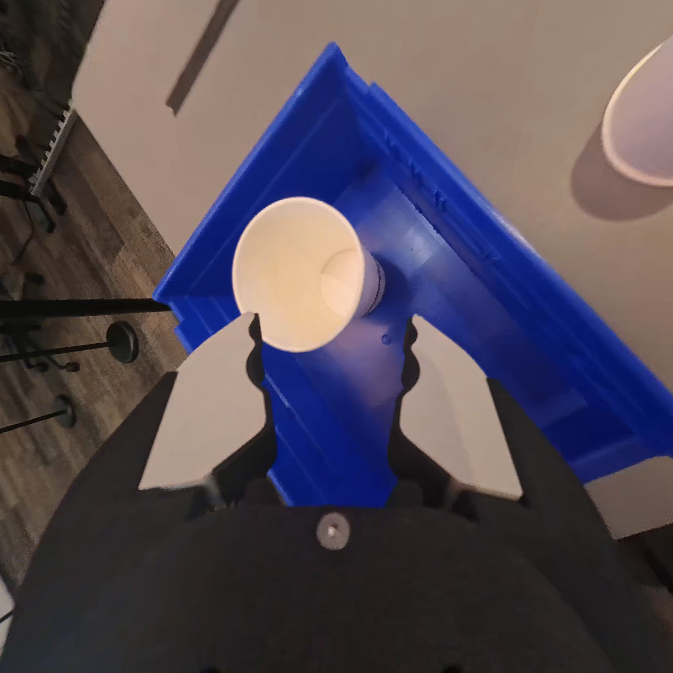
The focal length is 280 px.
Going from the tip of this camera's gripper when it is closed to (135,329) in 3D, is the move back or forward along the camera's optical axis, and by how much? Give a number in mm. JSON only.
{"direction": "forward", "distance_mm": 1426}

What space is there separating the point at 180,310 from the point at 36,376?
9.059ft

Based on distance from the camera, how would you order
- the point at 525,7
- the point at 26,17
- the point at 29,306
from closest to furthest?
the point at 525,7
the point at 29,306
the point at 26,17

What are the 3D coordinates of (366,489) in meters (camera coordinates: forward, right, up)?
(0.257, 0.027, -0.140)

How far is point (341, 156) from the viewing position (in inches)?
8.74

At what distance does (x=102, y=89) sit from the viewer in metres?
0.364

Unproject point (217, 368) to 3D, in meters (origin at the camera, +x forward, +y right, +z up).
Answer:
(0.090, -0.038, -0.010)

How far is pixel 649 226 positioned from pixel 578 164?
0.062 m

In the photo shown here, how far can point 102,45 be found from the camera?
0.355m

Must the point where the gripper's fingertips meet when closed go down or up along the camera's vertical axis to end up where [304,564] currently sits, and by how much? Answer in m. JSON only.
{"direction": "down", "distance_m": 0.046}

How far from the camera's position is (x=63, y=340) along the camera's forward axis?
184.7 cm

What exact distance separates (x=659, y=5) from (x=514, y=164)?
4.21 inches

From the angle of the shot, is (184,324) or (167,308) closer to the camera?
(184,324)

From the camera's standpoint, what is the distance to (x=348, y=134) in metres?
0.206

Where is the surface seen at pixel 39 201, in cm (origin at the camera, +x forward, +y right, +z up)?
(168.4, -177.4, 80.8)

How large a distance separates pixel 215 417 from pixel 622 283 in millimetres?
269

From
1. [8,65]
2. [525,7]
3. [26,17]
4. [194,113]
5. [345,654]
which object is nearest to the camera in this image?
[345,654]

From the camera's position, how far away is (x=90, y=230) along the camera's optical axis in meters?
1.577

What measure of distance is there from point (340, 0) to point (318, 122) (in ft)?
0.527

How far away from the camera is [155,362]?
1.546 m

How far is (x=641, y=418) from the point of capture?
148 millimetres

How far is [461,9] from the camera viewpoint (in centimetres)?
21.2

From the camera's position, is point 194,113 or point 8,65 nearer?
point 194,113

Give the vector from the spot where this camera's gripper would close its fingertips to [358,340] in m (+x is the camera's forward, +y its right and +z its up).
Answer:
(0.130, 0.022, -0.014)

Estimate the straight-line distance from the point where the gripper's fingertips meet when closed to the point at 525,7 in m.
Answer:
0.264

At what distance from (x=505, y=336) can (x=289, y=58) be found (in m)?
0.321
